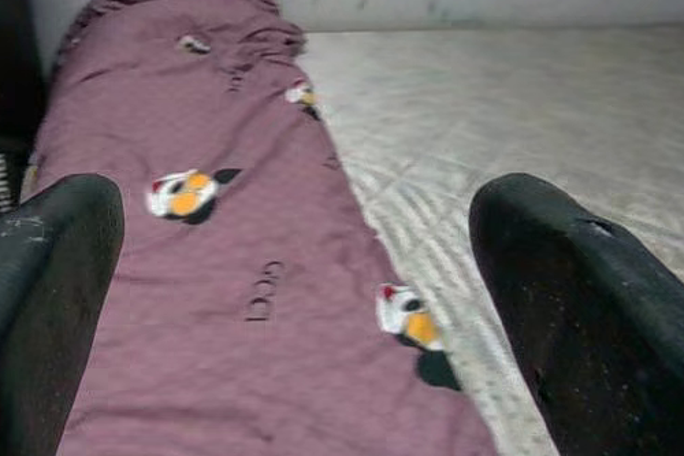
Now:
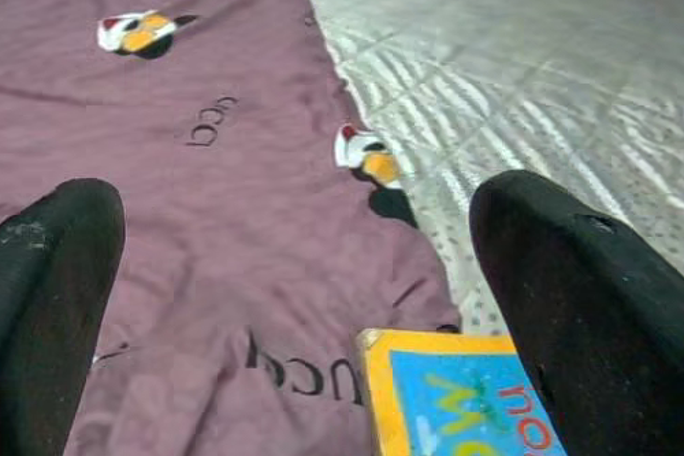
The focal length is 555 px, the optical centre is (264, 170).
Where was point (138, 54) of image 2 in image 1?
[186, 218]
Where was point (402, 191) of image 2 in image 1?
[443, 350]
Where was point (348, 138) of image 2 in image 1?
[387, 299]
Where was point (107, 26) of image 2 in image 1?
[154, 189]
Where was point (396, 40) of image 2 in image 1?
[413, 172]
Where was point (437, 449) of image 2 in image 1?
out of view
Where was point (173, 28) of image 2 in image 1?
[214, 186]
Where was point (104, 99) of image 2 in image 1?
[164, 274]
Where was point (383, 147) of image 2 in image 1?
[420, 304]
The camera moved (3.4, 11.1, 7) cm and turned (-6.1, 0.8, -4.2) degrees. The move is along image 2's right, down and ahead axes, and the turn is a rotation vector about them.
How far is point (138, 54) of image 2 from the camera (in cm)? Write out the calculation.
Same point in image 1: (186, 218)
Lens distortion: small
With the camera's turn undone = (186, 218) rotated by (6.1, -0.8, 4.2) degrees = (177, 153)
Parallax in y = 153 - 54 = 99 px
Pixels from centre = 153 - 170 = -17 px
Depth = (focal length × move down - pixels from centre × move ahead) / parallax = (555 × 11.1 - (-17) × 7) / 99 = (6160.5 - (-119)) / 99 = 6279.5 / 99 = 63.4 cm
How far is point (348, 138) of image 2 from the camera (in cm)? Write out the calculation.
Same point in image 1: (387, 299)
Lens distortion: small
With the camera's turn undone = (387, 299) rotated by (6.1, -0.8, 4.2) degrees = (369, 246)
Parallax in y = 246 - 138 = 108 px
Pixels from centre = 246 - 170 = 76 px
Depth = (focal length × move down - pixels from centre × move ahead) / parallax = (555 × 11.1 - 76 × 7) / 108 = (6160.5 - 532) / 108 = 5628.5 / 108 = 52.1 cm
